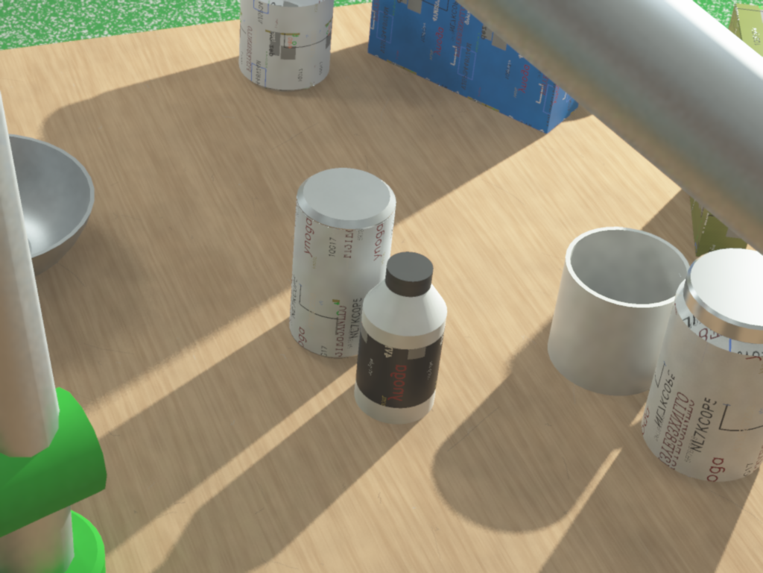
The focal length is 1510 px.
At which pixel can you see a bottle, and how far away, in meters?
(400,342), 0.968 meters

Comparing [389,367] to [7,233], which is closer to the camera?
[7,233]

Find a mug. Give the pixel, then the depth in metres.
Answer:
[608, 328], 1.017 metres

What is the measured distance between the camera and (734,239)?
1168 mm

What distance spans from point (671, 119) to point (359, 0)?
2705 mm

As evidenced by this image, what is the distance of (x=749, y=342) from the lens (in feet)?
3.007

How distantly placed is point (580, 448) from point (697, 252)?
0.243 metres

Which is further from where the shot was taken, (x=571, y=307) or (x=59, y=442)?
(x=571, y=307)

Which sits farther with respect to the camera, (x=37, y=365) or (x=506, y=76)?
(x=506, y=76)

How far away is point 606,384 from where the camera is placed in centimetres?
104.8

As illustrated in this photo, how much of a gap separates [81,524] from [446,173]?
19.09 inches

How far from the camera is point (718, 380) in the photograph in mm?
936

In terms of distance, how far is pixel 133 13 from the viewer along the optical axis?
118.35 inches

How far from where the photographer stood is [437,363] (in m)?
1.001

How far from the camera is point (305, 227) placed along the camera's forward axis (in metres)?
0.997

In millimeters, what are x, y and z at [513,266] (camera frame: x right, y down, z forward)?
(101, -15, 1155)

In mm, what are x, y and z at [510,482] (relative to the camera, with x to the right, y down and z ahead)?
(84, 127, 983)

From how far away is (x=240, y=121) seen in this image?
1274mm

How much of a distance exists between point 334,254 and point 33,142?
285 millimetres
